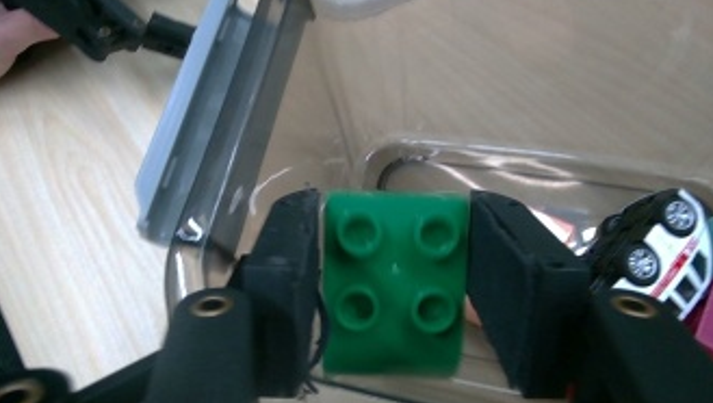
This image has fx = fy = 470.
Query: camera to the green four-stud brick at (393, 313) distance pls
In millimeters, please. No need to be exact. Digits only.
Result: 102
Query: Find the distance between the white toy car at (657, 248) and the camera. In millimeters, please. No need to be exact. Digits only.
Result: 187
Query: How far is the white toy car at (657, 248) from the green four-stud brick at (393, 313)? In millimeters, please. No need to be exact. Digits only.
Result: 140
